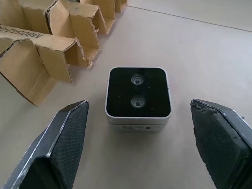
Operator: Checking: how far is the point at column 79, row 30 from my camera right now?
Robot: 13.5 centimeters
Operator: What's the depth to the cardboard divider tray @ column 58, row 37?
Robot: 11.1 centimeters
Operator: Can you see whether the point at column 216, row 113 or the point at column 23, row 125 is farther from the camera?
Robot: the point at column 23, row 125
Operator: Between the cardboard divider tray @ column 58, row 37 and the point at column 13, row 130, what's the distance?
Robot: 7.5 centimeters
